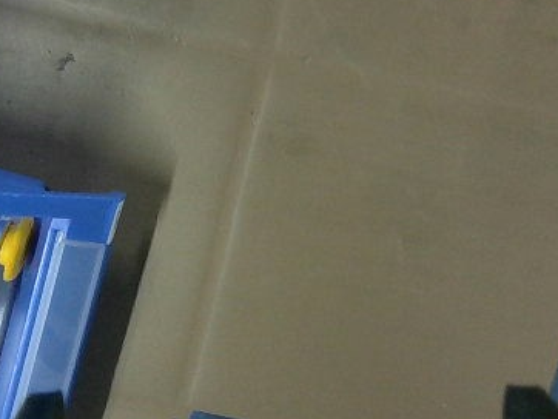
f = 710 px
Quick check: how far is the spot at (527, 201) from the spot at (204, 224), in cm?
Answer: That's roughly 20.2 centimeters.
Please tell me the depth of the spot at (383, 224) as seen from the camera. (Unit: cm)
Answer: The depth is 45.3 centimeters.
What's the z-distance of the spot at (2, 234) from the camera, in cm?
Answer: About 38.4 centimeters from the camera.
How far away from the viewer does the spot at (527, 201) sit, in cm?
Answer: 45.6 centimeters or so.
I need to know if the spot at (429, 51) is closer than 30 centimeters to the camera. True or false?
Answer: false
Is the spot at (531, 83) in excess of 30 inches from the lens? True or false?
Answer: false
